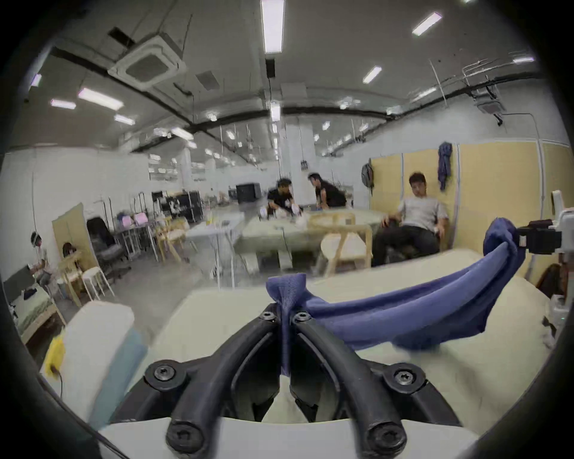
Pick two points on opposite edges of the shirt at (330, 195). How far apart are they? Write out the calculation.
True size: about 60.7 cm
Opposite edges: (315, 188), (345, 203)
Size in the image = sqrt((345 - 315)^2 + (203 - 188)^2) = 34 px
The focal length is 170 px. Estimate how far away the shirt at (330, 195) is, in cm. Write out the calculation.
Distance from the camera = focal length * true size / size in the image = 170 * 60.7 / 34 = 303.5 cm
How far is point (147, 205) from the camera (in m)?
3.688
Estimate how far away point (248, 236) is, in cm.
176.9
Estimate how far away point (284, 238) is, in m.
1.776
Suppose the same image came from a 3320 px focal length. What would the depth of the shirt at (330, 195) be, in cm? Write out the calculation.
Distance from the camera = focal length * true size / size in the image = 3320 * 60.7 / 34 = 5927.2 cm
